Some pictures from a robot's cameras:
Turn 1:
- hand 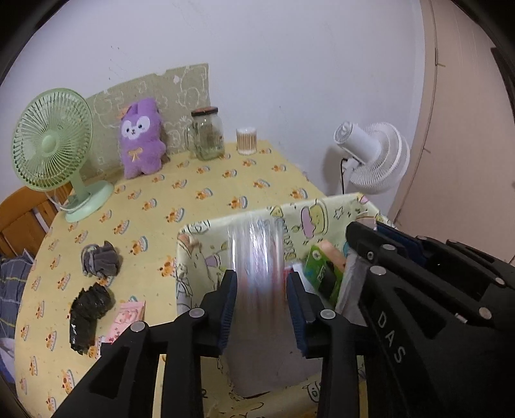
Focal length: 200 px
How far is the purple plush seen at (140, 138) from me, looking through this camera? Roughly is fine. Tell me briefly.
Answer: Looks like 41 cm.
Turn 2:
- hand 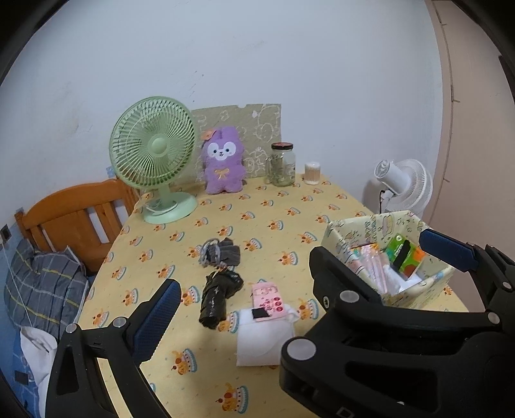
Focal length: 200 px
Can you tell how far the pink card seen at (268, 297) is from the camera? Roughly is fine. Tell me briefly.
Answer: The pink card seen at (268, 297) sits about 26 cm away.
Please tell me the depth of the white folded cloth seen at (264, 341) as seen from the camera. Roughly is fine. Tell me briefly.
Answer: 21 cm, roughly.
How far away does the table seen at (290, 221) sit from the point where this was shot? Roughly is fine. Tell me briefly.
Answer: Somewhere near 47 cm.
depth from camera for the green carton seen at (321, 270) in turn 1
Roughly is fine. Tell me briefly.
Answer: That's 19 cm.
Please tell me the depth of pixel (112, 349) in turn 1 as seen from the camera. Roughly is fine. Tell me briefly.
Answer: Depth: 5 cm.
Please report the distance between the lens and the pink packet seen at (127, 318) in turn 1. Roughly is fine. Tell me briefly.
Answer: It's about 17 cm away.
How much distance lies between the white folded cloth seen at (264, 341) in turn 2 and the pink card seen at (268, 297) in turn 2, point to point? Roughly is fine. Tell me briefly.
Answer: They're about 7 cm apart.
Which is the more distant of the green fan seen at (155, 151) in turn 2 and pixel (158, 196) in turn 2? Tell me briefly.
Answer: Pixel (158, 196) in turn 2 is further.
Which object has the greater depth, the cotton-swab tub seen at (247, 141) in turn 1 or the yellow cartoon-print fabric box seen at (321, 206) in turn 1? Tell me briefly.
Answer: Probably the cotton-swab tub.
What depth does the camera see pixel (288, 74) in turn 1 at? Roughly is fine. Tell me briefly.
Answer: Roughly 50 cm.
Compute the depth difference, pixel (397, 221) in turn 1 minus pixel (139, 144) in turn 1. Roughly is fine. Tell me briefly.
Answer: By about 66 cm.
